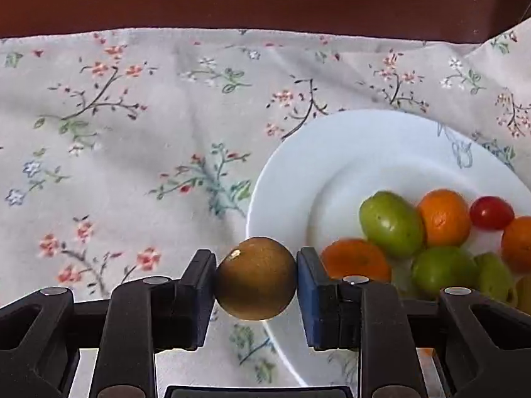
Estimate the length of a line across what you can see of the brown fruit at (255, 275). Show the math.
Actual span ≈ 2.6 cm
Edges: (255, 237), (255, 320)
Span in pixels = 320 - 237 = 83 px
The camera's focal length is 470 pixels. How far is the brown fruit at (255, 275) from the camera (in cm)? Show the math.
Depth = focal length · actual span / span in pixels = 470 · 2.6 / 83 = 14.7 cm
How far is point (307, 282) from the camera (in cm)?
12.1
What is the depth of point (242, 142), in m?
0.257
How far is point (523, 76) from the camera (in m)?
0.362
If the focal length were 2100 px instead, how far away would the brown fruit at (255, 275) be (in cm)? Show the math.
Depth = focal length · actual span / span in pixels = 2100 · 2.6 / 83 = 65.8 cm
